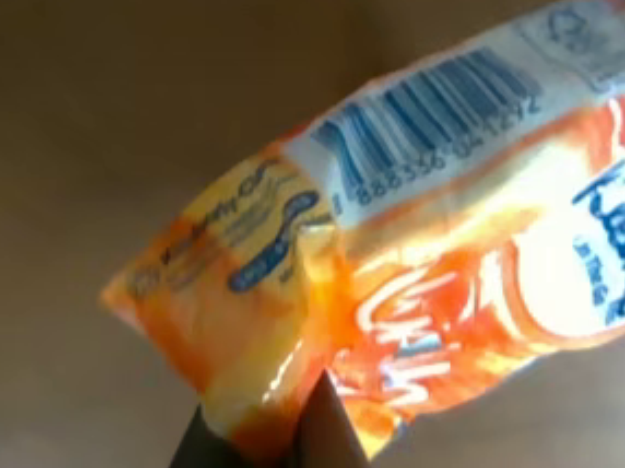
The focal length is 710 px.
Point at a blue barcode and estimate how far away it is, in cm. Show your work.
Position in the image: (403, 130)
Endpoints: (337, 162), (525, 74)
Size in pixels = sqrt((525 - 337)**2 + (162 - 74)**2) = 208 px
Real size ~ 2.6 cm
Distance = focal length * real size / size in pixels = 710 * 2.6 / 208 = 8.9 cm
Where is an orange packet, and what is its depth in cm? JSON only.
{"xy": [433, 246], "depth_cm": 8.1}
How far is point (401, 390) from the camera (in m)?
0.09
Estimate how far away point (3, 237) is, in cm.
15.3
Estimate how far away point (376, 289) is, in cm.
8.2
